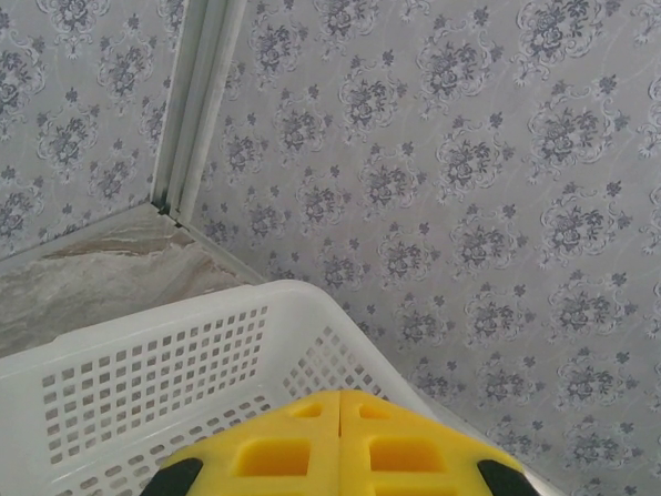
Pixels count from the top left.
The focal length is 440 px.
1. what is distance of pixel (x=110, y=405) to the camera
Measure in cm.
29.3 cm
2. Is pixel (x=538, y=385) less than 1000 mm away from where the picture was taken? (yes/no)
yes
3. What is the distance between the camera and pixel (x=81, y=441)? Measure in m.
0.288 m
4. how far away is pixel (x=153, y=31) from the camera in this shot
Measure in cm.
42.2 cm
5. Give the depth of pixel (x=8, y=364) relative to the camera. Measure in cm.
23.4 cm
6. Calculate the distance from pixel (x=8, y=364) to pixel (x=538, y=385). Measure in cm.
47.7 cm
